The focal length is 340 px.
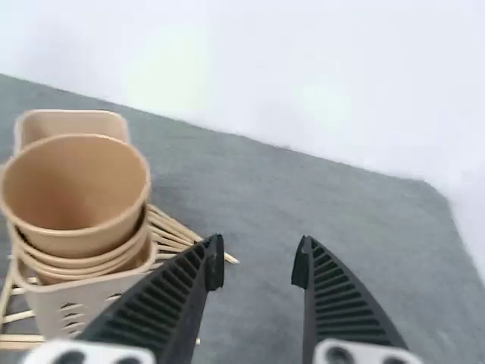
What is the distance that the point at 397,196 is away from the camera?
560mm

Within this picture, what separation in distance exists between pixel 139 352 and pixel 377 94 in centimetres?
54.2

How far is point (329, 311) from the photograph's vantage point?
3.68 inches

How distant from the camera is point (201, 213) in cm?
43.8

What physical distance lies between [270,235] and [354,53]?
0.926 feet

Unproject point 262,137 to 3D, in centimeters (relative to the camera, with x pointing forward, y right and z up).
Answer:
(60.7, 4.1, 7.5)

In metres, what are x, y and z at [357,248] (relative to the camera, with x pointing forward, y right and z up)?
(0.467, 0.160, -0.092)

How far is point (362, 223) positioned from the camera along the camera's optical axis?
1.639 feet

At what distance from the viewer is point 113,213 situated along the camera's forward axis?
0.876ft

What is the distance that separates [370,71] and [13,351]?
21.09 inches

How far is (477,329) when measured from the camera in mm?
428

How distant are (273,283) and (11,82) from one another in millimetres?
473

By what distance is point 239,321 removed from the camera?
1.182 ft

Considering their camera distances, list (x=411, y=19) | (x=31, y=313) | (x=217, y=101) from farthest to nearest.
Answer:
1. (x=217, y=101)
2. (x=411, y=19)
3. (x=31, y=313)

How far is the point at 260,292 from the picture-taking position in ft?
1.27

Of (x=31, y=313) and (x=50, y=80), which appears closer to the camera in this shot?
(x=31, y=313)

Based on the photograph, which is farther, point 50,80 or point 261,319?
point 50,80

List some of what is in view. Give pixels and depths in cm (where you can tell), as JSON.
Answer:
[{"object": "stacked cups", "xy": [72, 190], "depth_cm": 23.8}, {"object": "basket", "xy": [57, 311]}]
